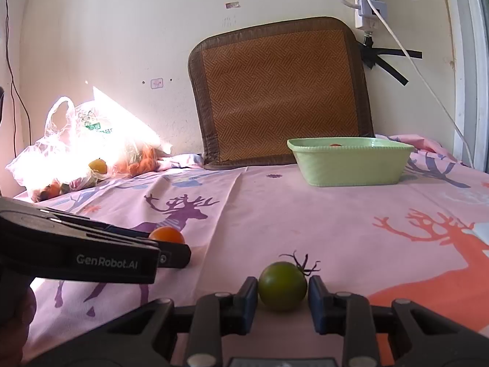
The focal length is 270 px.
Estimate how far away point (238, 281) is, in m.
0.177
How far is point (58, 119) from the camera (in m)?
0.435
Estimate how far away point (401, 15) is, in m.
0.481
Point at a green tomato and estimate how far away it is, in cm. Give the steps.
Pixel: (282, 285)
Edge pixels: (282, 261), (282, 312)
Span in the image = 312 - 261 = 51 px
True span ≈ 2.6 cm
Distance from the camera = focal length × true span / span in the image = 270 × 2.6 / 51 = 13.8 cm
